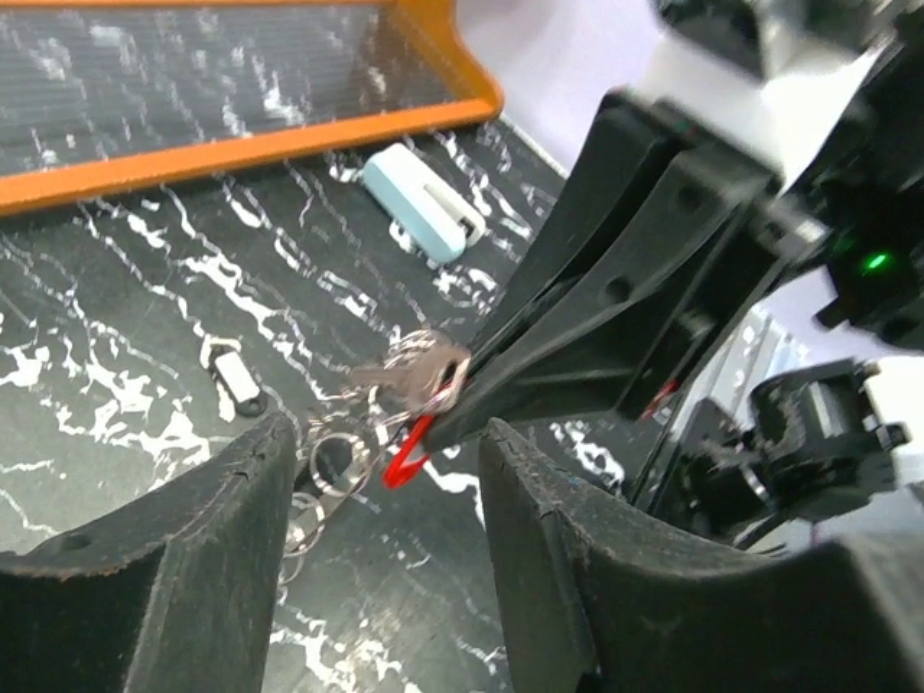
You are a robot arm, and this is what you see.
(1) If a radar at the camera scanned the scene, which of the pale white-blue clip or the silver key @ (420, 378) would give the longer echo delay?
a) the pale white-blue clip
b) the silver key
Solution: a)
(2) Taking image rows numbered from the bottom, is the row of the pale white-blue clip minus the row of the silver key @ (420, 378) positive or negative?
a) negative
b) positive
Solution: b)
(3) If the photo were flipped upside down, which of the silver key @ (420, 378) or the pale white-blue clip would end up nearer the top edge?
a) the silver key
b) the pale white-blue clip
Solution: a)
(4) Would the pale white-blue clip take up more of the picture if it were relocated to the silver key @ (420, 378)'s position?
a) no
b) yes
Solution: b)
